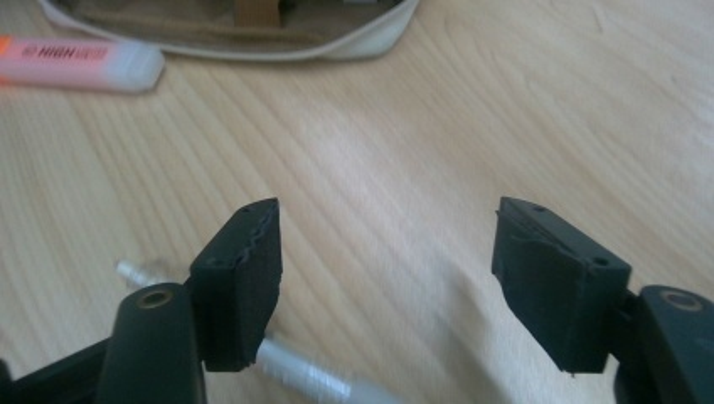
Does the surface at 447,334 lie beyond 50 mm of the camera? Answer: Yes
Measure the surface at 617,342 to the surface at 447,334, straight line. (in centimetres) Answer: 5.9 cm
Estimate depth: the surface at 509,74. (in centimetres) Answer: 16.8 cm
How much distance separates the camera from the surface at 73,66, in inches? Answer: 6.8 in
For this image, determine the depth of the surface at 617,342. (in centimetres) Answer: 6.7 cm
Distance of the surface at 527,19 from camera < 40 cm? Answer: Yes
